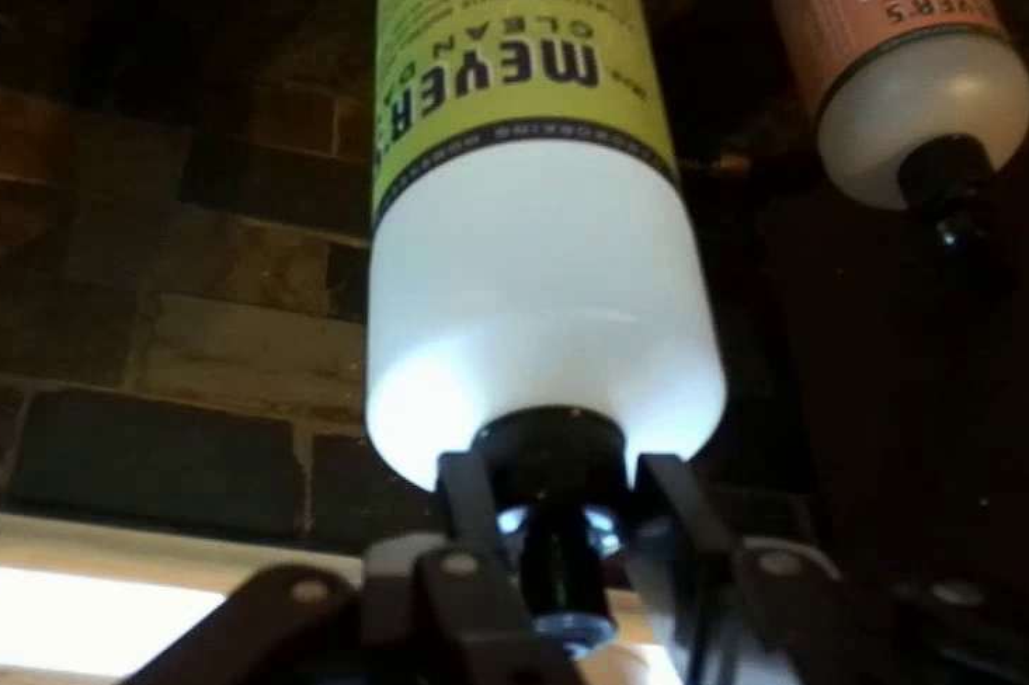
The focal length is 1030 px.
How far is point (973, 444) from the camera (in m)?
0.362
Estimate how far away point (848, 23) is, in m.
0.364
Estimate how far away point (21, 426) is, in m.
0.351
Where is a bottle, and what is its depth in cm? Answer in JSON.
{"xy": [538, 310], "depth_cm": 16.4}
